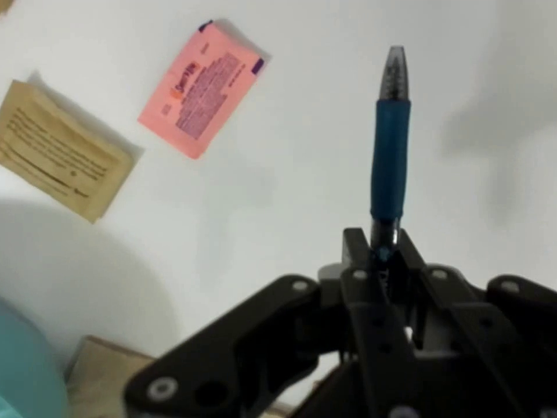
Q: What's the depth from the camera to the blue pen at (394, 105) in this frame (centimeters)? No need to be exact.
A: 13 cm, roughly.
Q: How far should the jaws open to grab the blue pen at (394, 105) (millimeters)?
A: About 11 mm.
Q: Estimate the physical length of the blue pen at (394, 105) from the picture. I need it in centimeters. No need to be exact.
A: around 7 cm
